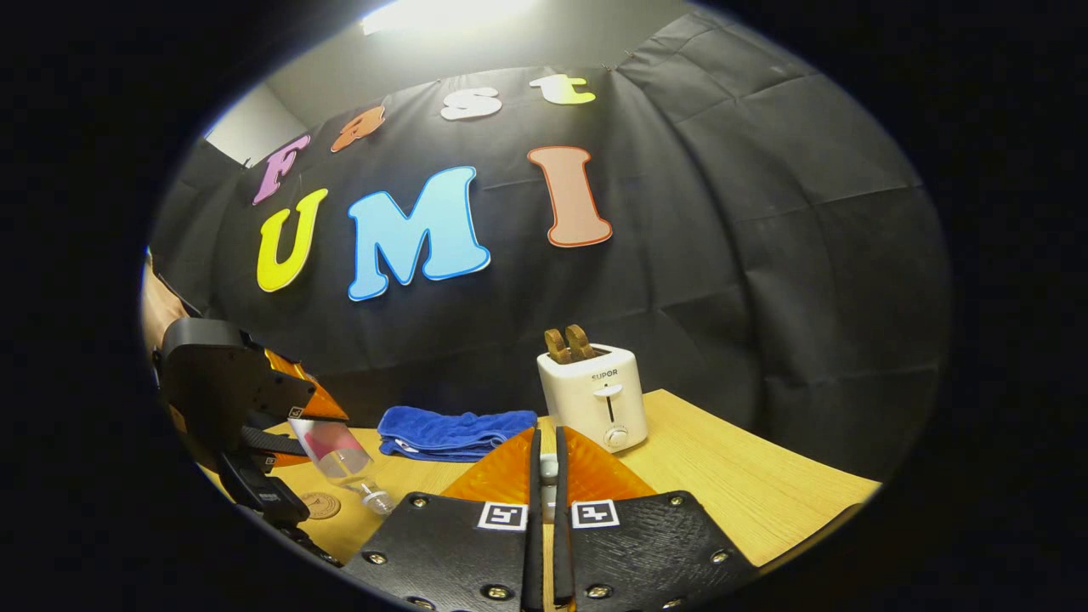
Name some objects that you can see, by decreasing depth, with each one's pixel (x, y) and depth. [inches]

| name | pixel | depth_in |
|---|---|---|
| blue letter M | [441, 212] | 21.8 |
| blue towel | [410, 432] | 18.3 |
| white toaster | [600, 397] | 13.1 |

